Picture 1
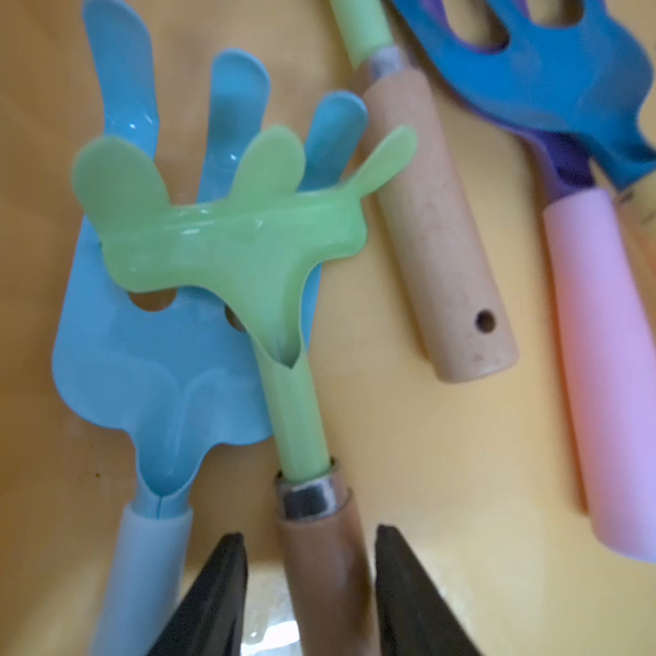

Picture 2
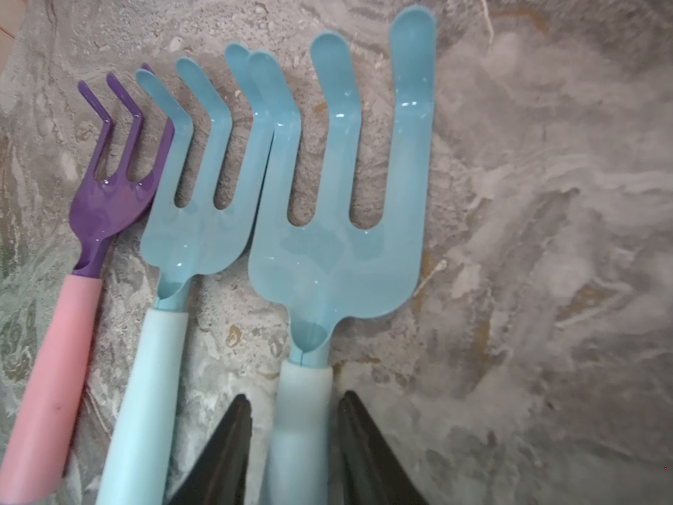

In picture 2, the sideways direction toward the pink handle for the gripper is left.
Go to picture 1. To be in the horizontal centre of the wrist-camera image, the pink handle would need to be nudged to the left.
